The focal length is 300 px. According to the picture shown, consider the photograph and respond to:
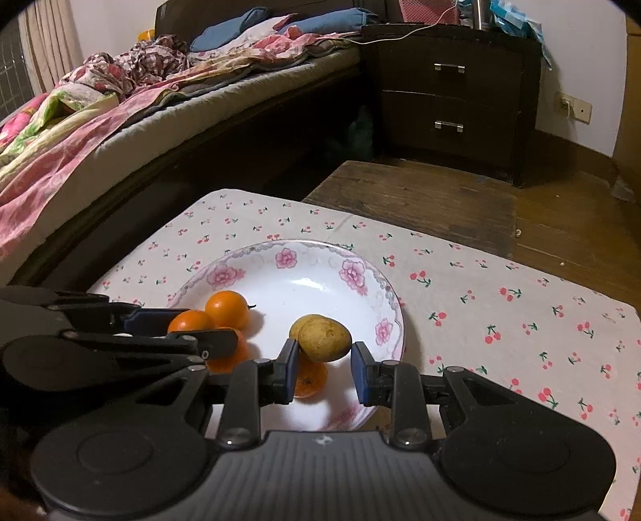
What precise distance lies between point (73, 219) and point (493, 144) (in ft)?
3.418

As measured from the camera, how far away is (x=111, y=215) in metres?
0.330

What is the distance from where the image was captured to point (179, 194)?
425mm

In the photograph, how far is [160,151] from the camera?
1.229ft

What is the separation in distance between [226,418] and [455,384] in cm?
6.3

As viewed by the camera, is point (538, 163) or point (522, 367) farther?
point (538, 163)

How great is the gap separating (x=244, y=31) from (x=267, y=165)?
888 millimetres

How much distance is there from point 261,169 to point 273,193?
0.065m

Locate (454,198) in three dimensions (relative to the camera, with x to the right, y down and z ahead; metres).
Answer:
(0.170, -0.104, 0.355)

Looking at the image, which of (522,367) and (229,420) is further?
(522,367)

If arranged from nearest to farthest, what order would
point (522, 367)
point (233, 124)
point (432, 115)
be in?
point (522, 367) → point (233, 124) → point (432, 115)

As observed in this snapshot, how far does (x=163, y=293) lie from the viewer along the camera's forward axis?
0.934ft

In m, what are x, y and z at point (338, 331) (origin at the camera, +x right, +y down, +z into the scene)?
(0.007, 0.026, 0.143)

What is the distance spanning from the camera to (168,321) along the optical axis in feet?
0.591

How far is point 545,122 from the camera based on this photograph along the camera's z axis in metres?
0.843

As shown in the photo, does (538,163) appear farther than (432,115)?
Yes

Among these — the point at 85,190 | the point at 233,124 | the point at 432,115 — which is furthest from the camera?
the point at 432,115

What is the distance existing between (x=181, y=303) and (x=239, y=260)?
64 millimetres

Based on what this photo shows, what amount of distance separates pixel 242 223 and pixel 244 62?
1.259ft

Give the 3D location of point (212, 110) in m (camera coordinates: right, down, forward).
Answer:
(-0.188, -0.284, 0.420)

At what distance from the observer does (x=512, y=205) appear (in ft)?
1.092

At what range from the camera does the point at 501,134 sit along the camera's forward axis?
0.722m

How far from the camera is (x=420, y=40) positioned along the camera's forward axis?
0.634 metres
